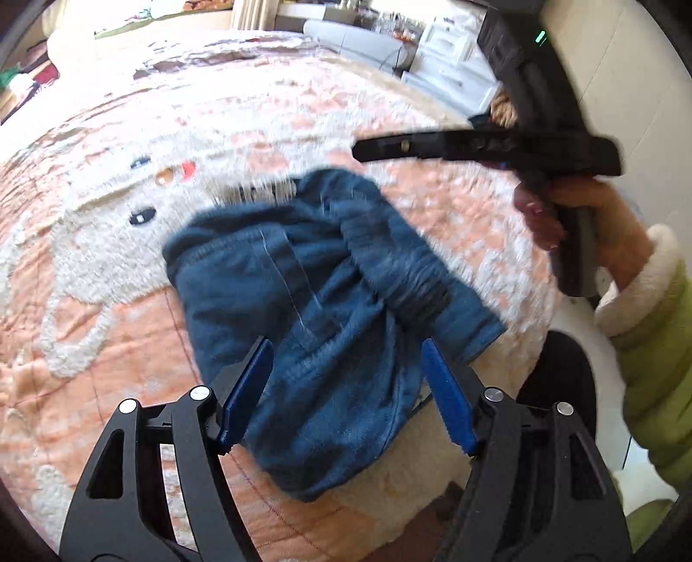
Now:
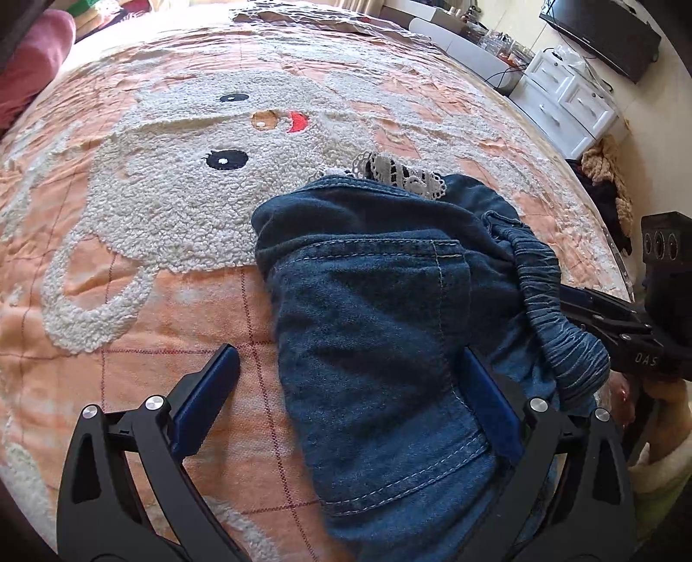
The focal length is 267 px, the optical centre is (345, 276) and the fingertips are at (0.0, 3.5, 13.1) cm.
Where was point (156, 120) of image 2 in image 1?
[87, 198]
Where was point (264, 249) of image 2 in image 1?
[169, 269]
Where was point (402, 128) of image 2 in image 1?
[273, 145]
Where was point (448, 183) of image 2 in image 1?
[302, 182]
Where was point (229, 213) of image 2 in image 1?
[150, 254]
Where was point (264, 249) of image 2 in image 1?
[169, 270]
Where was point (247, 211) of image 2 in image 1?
[160, 249]
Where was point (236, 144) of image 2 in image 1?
[146, 202]
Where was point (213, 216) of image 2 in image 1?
[141, 259]
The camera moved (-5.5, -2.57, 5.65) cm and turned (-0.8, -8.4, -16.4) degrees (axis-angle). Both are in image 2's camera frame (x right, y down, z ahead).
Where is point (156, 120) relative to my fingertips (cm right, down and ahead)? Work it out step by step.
In image 1: (87, 198)
Lens distortion: too large to triangulate
Depth by eye ≈ 16.9 cm
Right of the camera ≈ -17.6 cm
Down from the camera ≈ -14.5 cm
From the fingertips = (right, down, depth) − fingertips = (-17.6, -14.5, 16.9) − (0.0, 3.5, 13.1) = (-17.6, -18.0, 3.8) cm
If I closed now, would that point be between the fingertips? no
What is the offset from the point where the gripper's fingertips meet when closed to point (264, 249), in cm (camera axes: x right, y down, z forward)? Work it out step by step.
In image 1: (169, 269)
Lens distortion: too large to triangulate
Depth by eye ≈ 11.2 cm
Right of the camera = (x − centre x) × depth ÷ focal length = (264 − 345) × 11.2 ÷ 267 = -3.4 cm
Down from the camera = (y − centre y) × depth ÷ focal length = (249 − 276) × 11.2 ÷ 267 = -1.1 cm
From the fingertips = (right, down, depth) − fingertips = (-3.4, -1.1, 11.2) − (0.0, 3.5, 13.1) = (-3.4, -4.6, -1.9) cm
If I closed now, would that point be between the fingertips? no
